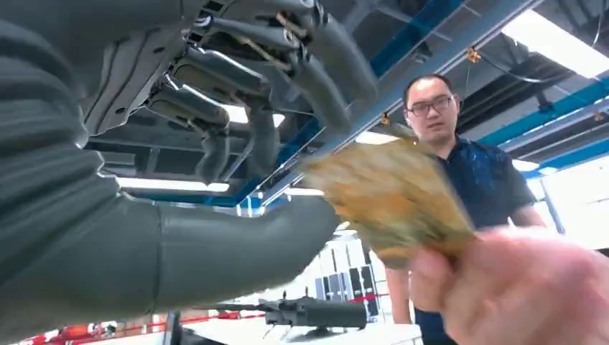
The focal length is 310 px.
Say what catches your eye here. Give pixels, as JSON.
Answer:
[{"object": "card", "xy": [391, 198]}]

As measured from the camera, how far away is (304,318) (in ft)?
1.71

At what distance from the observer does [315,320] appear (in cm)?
52.8
